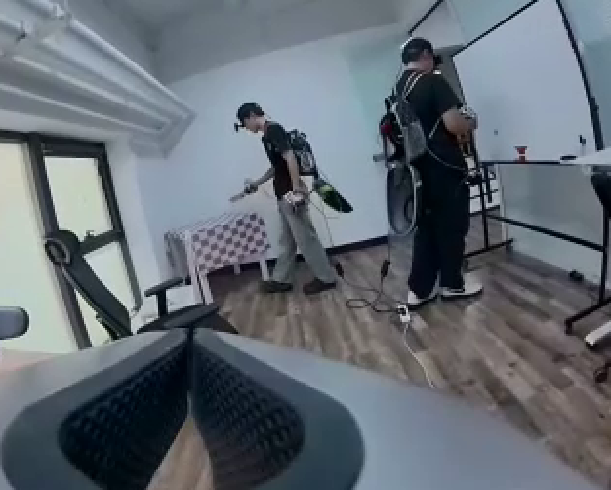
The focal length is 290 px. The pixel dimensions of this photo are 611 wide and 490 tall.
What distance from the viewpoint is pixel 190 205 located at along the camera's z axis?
3.258 m

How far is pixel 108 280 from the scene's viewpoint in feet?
6.915

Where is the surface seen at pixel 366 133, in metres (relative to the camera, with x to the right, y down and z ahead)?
(0.728, -1.219, 3.315)

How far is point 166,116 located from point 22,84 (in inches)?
76.07

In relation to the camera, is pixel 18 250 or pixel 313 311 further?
pixel 313 311

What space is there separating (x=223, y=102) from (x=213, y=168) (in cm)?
79.7

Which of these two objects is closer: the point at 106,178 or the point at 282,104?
the point at 106,178

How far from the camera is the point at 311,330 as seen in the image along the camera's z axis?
218.7cm

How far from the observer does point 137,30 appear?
8.096 ft

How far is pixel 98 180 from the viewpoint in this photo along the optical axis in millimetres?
2107

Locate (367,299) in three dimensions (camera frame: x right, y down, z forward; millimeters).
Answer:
(499, 432, 2481)

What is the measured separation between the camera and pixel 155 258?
8.242ft

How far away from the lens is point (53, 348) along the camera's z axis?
1.404m

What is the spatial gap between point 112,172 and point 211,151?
4.036 feet

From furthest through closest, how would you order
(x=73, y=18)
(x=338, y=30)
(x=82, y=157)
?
(x=338, y=30) → (x=82, y=157) → (x=73, y=18)

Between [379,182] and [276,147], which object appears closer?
[276,147]

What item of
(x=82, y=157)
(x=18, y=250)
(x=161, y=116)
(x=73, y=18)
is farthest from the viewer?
(x=161, y=116)

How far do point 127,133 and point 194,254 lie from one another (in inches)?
51.08

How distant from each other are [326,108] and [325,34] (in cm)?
90.8

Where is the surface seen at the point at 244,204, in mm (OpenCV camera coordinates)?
(-671, -461, 3309)

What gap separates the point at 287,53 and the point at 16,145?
2965mm

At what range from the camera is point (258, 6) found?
284.1cm

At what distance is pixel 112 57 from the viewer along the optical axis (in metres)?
1.198
